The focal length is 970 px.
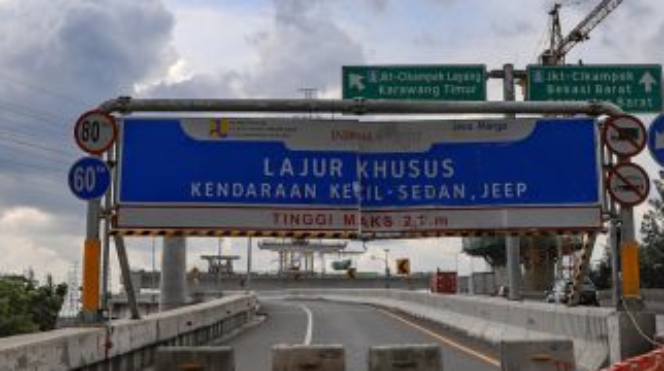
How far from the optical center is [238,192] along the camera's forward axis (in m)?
15.5

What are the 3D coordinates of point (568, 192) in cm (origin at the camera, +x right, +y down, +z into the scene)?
(384, 12, 1588)

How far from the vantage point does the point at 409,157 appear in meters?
16.0

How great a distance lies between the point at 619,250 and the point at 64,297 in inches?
1548

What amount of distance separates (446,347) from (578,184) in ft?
26.5

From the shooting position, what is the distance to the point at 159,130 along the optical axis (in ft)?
50.6

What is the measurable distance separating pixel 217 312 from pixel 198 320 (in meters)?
4.41

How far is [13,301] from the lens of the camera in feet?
137

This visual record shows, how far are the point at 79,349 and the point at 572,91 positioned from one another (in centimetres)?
1430

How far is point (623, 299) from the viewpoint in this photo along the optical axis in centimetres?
1452

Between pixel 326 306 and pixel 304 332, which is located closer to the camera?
pixel 304 332

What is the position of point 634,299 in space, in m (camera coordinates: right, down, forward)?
(4.50, 1.71, 14.51)

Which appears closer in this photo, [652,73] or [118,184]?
[118,184]

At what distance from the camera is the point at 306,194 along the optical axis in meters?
15.7

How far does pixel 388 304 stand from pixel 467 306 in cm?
2820

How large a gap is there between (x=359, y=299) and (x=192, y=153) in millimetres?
61660

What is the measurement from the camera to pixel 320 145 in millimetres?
15882

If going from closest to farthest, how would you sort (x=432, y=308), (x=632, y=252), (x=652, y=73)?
(x=632, y=252)
(x=652, y=73)
(x=432, y=308)

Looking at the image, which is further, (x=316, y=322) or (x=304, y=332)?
(x=316, y=322)

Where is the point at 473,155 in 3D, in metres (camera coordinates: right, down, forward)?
(2.32, -0.49, 16.07)

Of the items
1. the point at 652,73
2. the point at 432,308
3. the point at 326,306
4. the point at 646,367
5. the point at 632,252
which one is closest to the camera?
the point at 646,367

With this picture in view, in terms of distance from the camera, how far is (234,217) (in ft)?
50.7

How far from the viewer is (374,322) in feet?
124
